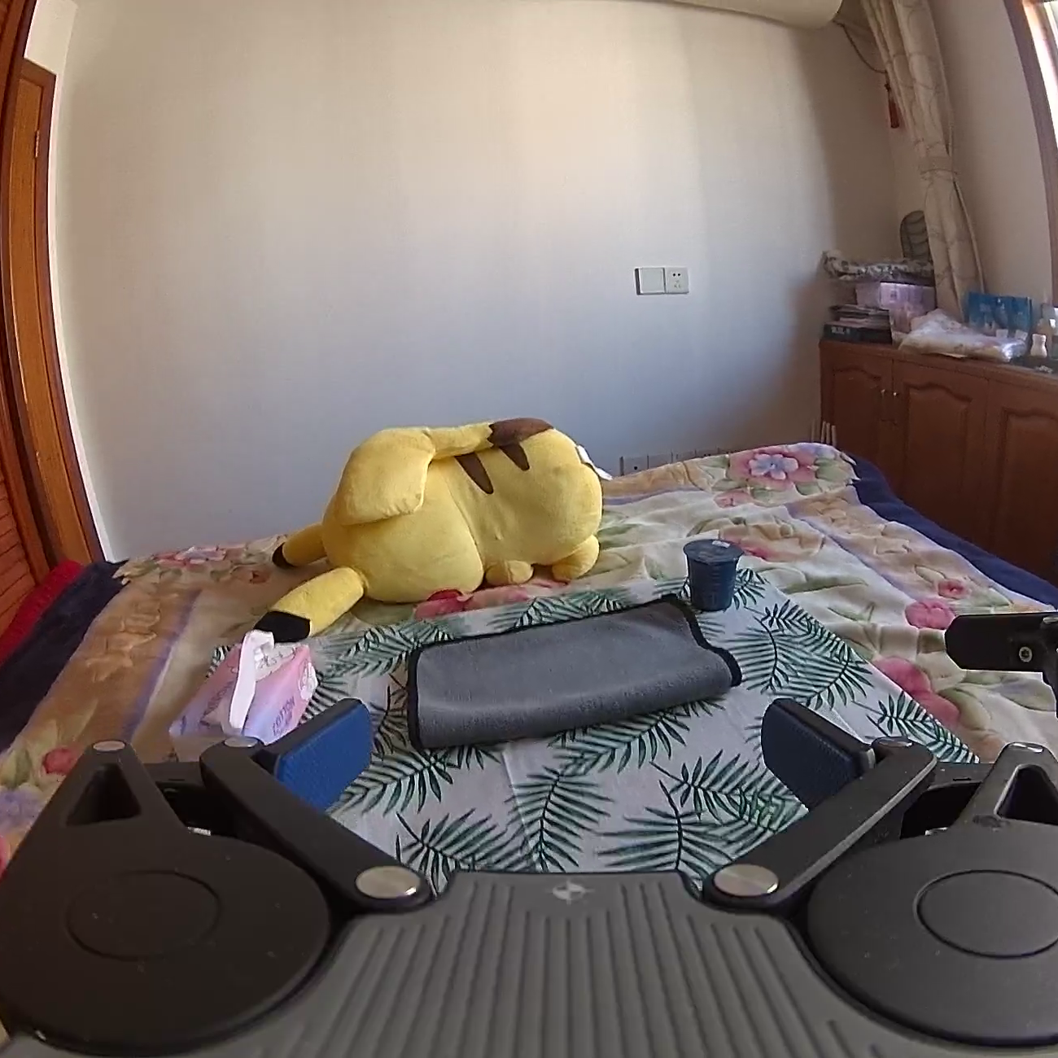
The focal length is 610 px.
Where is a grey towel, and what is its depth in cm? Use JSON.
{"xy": [535, 681], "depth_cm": 54.9}
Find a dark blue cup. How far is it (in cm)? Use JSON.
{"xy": [712, 560], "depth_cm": 65.6}
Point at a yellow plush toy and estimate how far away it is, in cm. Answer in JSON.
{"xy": [427, 512], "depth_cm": 75.8}
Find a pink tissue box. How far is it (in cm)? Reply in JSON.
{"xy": [260, 688], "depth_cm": 47.8}
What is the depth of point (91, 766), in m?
0.071
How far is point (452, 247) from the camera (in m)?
1.546
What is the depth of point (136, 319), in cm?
136.8
